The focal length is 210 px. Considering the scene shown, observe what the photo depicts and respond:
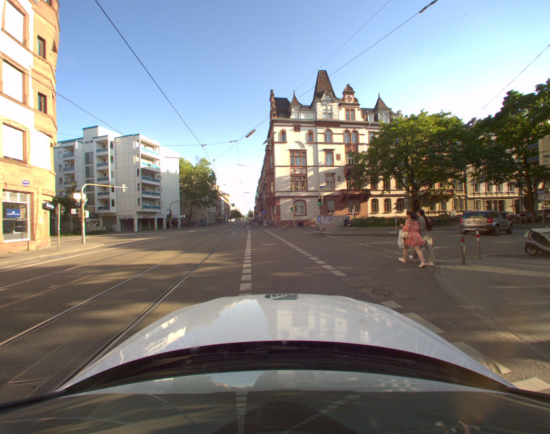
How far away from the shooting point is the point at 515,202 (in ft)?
128

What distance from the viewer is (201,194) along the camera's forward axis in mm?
65268

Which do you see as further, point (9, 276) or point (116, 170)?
point (116, 170)

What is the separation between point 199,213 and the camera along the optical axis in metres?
65.1

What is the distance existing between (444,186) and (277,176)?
3053cm

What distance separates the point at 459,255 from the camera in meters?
7.65

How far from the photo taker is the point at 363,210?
1357 inches

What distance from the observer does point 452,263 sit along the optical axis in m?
6.49

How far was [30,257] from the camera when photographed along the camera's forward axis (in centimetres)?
1007

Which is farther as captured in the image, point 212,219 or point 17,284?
point 212,219

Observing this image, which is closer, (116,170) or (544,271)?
(544,271)

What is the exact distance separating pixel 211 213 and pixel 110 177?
35.1 meters

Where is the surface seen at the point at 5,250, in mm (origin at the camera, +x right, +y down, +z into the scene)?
(-14677, 1839, 11059)

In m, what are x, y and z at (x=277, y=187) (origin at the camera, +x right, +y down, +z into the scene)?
(-0.19, -4.40, 32.67)

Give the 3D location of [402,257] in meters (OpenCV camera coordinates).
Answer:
(4.09, 1.38, 6.83)

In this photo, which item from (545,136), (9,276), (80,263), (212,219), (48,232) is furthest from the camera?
(212,219)

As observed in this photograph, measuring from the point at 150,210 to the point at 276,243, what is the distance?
38.2 metres

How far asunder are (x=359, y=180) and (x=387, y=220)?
6655mm

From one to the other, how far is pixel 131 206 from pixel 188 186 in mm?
26909

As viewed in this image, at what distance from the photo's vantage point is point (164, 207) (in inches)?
1804

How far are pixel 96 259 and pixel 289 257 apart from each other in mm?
8382

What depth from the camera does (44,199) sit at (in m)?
13.4

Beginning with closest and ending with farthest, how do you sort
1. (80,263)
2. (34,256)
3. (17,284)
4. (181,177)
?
1. (17,284)
2. (80,263)
3. (34,256)
4. (181,177)
